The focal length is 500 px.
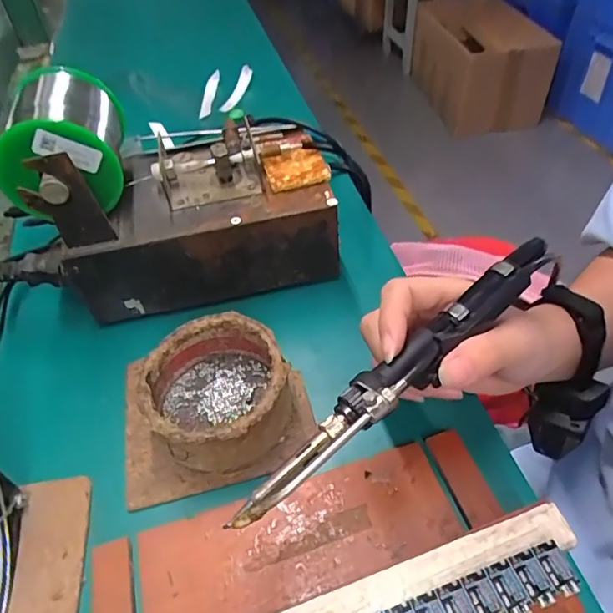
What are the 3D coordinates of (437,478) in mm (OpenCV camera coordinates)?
(69, 91, 261)

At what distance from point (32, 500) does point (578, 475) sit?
1.162ft

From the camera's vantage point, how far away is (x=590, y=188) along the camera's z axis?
2.067m

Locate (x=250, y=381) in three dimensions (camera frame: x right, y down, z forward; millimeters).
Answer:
(-35, 47, 313)

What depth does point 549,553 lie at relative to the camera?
0.204 metres

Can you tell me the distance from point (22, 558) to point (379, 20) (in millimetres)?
2787

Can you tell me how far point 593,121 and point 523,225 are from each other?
1.527 feet

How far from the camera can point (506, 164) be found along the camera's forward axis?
2071mm

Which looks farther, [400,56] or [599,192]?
[400,56]

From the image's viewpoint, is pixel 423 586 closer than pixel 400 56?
Yes

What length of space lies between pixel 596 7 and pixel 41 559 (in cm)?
219.9

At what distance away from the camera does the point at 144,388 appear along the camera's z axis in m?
0.275

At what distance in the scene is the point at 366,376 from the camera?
236 millimetres

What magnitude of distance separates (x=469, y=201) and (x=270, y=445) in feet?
6.741

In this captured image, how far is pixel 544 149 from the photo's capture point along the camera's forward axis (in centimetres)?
204.2

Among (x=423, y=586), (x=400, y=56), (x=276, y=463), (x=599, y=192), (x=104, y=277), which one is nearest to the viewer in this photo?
(x=423, y=586)

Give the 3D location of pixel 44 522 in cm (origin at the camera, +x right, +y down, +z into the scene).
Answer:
(-13.9, 11.5, 26.5)

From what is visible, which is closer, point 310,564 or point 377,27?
point 310,564

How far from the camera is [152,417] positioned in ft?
0.846

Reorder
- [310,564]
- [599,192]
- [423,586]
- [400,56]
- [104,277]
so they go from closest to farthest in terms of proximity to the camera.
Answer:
[423,586], [310,564], [104,277], [599,192], [400,56]

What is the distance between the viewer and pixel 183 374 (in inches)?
12.62

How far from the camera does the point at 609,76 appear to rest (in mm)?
1741

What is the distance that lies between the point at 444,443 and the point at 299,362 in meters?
0.113
